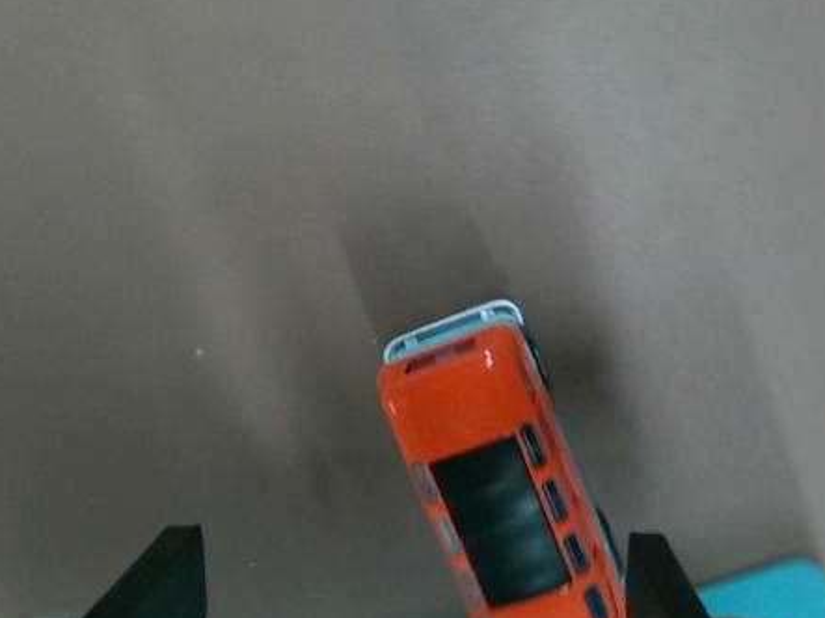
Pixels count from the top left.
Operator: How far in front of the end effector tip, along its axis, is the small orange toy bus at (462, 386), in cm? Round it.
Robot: 5 cm.
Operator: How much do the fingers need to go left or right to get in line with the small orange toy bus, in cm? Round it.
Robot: 1 cm right.
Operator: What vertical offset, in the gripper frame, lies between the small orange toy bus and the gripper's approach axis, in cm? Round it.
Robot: 3 cm up.
